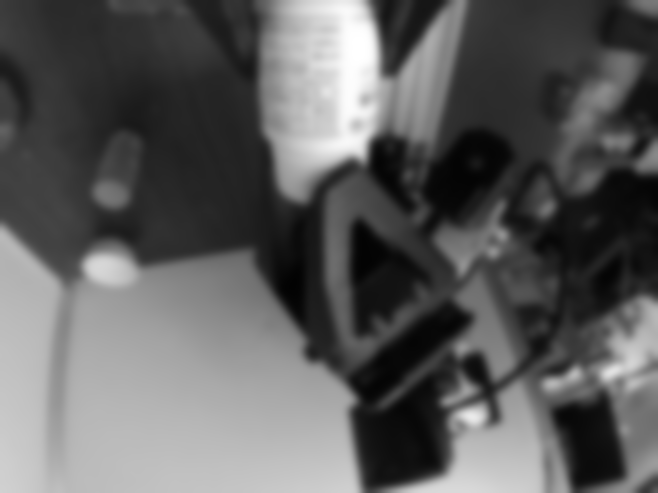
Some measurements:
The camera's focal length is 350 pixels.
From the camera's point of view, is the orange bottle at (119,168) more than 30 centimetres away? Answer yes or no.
Yes
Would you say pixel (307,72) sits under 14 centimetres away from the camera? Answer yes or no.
Yes
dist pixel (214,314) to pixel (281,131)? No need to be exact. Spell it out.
Sixty-eight centimetres
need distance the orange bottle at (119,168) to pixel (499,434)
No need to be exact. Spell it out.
Seventy-seven centimetres
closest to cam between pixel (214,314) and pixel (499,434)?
Pixel (499,434)
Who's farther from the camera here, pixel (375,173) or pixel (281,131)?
Pixel (375,173)
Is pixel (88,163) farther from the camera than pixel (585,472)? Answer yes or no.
No
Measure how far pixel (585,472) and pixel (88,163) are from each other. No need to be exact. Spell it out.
One hundred fifteen centimetres
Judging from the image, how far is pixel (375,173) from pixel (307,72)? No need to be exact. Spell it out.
Fifty-two centimetres
